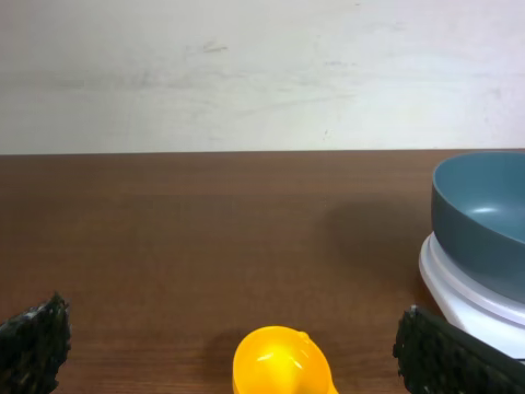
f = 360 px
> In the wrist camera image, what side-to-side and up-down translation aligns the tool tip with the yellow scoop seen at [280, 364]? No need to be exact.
3 centimeters right and 15 centimeters down.
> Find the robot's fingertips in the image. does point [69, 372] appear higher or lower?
Point [69, 372] is lower in the image.
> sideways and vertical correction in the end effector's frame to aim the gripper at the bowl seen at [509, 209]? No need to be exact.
Go 27 centimeters right and 9 centimeters down.
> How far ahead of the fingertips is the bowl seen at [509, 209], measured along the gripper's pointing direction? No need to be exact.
Approximately 24 centimeters.
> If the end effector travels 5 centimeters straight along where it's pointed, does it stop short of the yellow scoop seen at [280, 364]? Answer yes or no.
yes
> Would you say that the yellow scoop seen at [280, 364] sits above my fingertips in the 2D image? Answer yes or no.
No.
